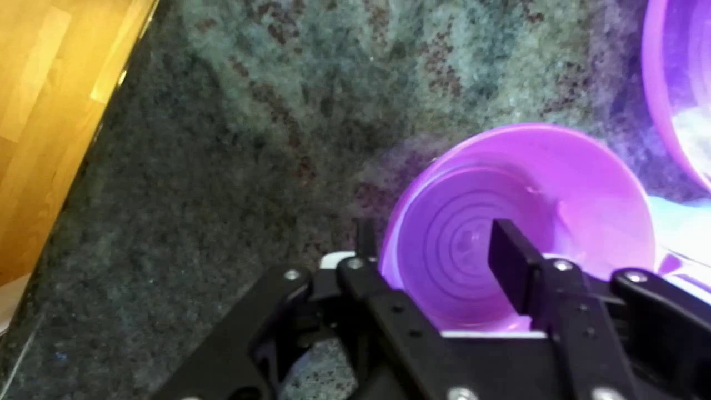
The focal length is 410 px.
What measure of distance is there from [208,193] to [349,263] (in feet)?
0.308

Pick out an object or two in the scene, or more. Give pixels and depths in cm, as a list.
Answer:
- purple bowl (500, 191): 20.4 cm

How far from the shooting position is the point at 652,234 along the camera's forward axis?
0.551 ft

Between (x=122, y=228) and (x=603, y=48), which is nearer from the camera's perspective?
(x=122, y=228)

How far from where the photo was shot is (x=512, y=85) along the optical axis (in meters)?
0.201

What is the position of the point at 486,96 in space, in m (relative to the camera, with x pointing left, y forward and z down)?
(-0.063, 0.200, -0.052)

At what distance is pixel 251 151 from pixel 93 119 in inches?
40.38

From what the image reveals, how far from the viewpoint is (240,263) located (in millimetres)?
194

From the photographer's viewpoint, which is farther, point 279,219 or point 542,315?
point 279,219

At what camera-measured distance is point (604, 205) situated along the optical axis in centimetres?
18.4

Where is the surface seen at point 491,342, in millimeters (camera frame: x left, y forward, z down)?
(-31, 94, 32)

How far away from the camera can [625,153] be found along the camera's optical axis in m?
0.215

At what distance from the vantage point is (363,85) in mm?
191

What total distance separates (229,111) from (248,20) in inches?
1.60

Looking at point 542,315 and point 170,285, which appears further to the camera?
point 170,285

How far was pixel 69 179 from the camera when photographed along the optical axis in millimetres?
1015

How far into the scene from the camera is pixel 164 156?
0.600ft

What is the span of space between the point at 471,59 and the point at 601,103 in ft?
0.241
